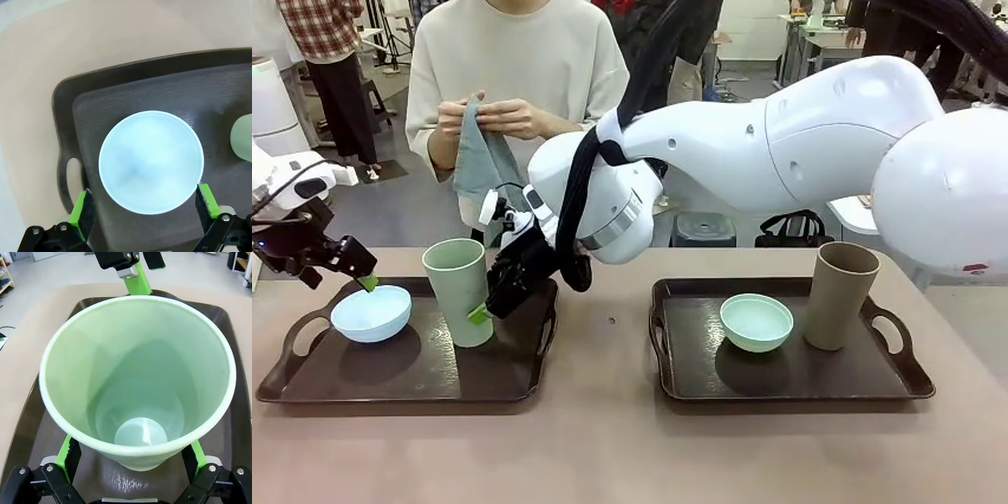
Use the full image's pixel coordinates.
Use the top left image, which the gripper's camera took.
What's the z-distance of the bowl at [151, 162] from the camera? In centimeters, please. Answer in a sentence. Its depth is about 23.1 cm.
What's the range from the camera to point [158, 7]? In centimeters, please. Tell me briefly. 26.7 cm.
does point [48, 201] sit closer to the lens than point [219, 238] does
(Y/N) N
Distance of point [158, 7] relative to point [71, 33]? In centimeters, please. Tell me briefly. Estimated: 14.6 cm.
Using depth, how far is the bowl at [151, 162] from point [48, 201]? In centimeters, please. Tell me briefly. Best guess: 15.2 cm.
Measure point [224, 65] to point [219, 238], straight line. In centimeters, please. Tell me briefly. 26.0 cm or so.
